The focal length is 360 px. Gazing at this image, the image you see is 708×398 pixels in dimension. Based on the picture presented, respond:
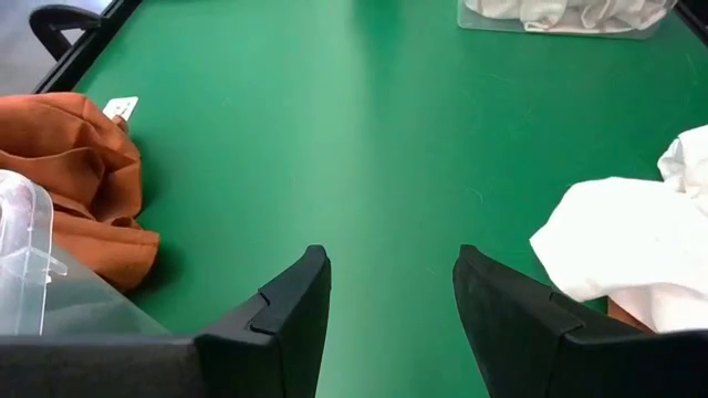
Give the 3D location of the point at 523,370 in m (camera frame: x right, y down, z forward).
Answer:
(0.032, 0.033, 0.069)

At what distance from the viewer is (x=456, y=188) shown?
11.98 inches

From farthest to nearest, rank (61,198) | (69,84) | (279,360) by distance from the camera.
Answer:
(69,84), (61,198), (279,360)

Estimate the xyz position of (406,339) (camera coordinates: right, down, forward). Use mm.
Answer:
(33, 91, 236)

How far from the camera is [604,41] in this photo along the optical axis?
0.409 metres

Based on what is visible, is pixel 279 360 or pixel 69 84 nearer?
pixel 279 360

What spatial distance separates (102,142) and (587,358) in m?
0.345

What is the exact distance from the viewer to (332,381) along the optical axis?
0.225 meters

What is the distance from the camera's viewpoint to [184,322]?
256 millimetres

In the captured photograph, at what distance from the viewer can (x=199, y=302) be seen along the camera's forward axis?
26.4 centimetres

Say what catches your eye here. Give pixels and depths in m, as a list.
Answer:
- white towel (631,249): 0.193 m
- rust-orange towel (77,178): 0.267 m

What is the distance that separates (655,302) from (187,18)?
2.119 ft

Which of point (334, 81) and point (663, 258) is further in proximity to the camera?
point (334, 81)

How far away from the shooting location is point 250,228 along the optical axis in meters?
0.300

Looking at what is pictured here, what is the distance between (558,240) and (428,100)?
0.684 feet

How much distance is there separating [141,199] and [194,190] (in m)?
0.044

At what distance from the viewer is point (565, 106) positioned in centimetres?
35.0

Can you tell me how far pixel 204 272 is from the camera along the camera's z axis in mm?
279
